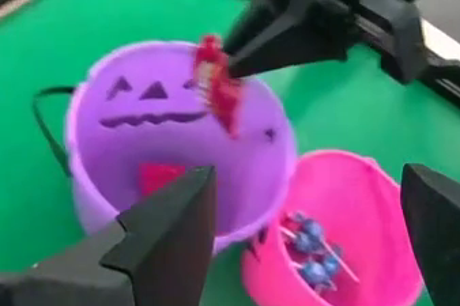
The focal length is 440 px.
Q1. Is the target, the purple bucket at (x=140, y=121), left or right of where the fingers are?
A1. left

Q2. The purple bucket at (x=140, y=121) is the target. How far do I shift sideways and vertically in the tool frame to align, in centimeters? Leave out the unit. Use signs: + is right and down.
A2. (-14.5, 10.6)

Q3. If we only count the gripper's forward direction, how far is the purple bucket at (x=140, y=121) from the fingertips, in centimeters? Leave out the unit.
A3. 31.2

